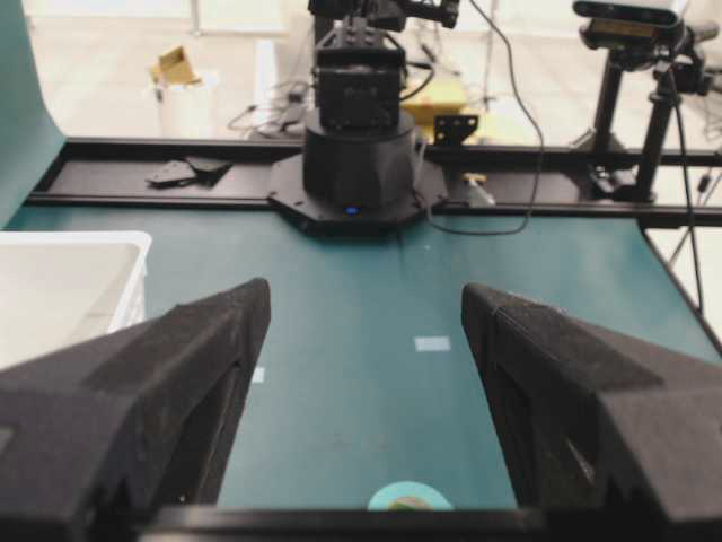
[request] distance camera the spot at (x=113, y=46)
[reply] ~412.8 centimetres.
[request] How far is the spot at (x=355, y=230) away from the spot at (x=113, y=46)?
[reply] ~380.2 centimetres.
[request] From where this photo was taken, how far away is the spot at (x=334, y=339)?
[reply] ~63.2 centimetres.
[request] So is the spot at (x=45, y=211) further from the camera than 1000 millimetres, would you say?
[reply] No.
